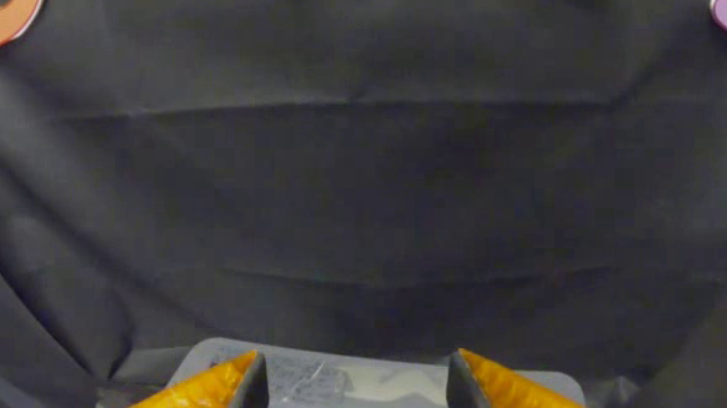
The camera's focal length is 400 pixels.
So how far is the booth wall at pixel (355, 161) from point (126, 109)?
Answer: roughly 0.330 meters
Work out how far point (307, 152) is from point (535, 65).
Answer: roughly 0.295 meters
How far is point (696, 169) from where the picture was taken?
Answer: roughly 0.443 meters
Depth-wise, which is further back, point (535, 65) or the booth wall at pixel (355, 161)?
Answer: the booth wall at pixel (355, 161)
What's the distance from my viewpoint to point (126, 109)?
Answer: roughly 0.471 meters
